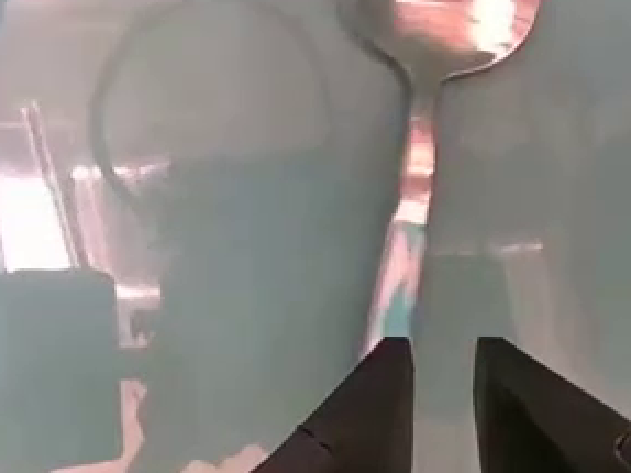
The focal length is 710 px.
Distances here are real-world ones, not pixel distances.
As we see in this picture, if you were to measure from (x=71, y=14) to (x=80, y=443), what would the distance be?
7.9 centimetres

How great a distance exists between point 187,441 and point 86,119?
6.3cm

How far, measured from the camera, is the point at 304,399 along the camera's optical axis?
0.14 metres

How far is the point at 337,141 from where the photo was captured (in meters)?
0.14

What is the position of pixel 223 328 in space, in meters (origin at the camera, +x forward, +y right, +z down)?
(0.140, -0.017, 0.018)

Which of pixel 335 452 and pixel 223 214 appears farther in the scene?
pixel 223 214

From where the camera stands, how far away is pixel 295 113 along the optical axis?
14.1 centimetres

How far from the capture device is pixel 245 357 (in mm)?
140

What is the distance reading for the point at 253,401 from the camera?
0.461 ft

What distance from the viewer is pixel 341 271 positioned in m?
0.14

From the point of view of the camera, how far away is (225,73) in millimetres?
139

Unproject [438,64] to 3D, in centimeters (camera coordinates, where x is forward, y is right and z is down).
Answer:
(14.1, 2.5, -3.4)

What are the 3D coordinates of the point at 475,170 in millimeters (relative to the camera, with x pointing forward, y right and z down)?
(146, 33, -14)

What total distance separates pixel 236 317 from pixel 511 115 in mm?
69

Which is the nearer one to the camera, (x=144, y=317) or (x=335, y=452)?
(x=335, y=452)

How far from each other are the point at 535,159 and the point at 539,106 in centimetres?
1.1

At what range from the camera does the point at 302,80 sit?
14.1cm

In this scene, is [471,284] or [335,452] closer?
[335,452]

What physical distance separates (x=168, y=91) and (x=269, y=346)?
0.170ft

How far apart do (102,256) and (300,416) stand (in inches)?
1.91

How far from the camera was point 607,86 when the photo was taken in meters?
0.15
